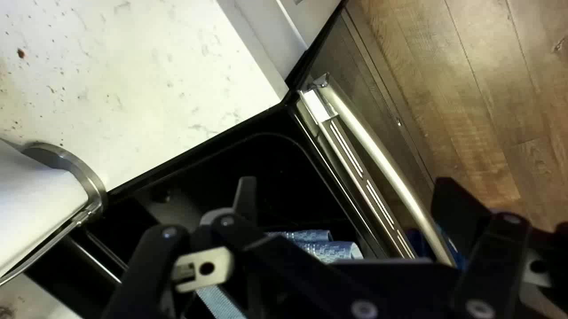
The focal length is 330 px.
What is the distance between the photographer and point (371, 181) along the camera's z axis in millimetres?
552

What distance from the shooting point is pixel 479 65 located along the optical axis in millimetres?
1164

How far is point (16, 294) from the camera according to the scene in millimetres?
543

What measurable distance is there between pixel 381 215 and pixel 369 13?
87.8 cm

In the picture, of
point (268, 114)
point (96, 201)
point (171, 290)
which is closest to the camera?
point (171, 290)

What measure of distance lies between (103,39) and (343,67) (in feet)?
1.60

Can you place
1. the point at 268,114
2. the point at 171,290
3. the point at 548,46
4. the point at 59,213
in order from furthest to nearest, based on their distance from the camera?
1. the point at 548,46
2. the point at 59,213
3. the point at 268,114
4. the point at 171,290

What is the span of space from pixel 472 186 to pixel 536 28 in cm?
66.2

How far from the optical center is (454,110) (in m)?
1.27

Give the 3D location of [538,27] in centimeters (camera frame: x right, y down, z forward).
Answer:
(81.9, -43.2, 106.0)

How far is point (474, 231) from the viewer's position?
12.8 cm

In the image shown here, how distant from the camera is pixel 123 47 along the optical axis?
40.6 cm

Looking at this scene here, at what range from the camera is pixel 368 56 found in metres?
1.07

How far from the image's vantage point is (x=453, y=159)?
4.559 feet

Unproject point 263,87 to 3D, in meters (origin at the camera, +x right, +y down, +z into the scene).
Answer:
(-0.027, -0.088, 0.392)

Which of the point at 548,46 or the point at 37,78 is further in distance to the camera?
the point at 548,46

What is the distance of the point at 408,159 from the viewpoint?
143.8 cm

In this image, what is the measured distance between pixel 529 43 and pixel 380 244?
1038mm

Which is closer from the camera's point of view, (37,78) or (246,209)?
(246,209)

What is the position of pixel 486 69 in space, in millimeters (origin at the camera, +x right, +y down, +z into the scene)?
(718, -325, 1168)

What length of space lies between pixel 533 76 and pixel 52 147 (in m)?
1.42

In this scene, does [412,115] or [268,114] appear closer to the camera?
[268,114]

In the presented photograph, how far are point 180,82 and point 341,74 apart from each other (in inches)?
15.21
